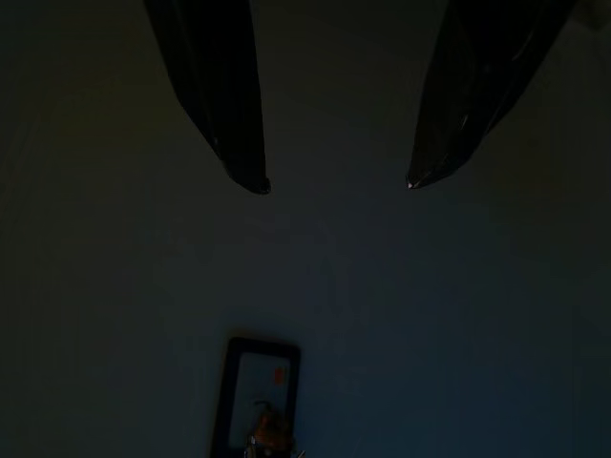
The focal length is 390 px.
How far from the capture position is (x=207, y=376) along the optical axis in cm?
43.4

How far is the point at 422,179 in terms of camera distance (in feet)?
0.350

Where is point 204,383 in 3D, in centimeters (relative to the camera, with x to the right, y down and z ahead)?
(-11.3, 17.7, 43.2)

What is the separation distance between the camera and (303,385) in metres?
0.454

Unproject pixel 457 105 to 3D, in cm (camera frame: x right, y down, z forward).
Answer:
(3.0, -2.3, 7.6)

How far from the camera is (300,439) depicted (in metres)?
0.442

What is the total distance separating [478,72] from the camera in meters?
0.067

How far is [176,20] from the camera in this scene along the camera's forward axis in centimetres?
6.3

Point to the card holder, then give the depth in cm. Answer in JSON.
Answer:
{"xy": [256, 402], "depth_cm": 43.6}

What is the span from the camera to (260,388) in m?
0.440

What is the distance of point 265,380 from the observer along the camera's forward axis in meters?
0.444
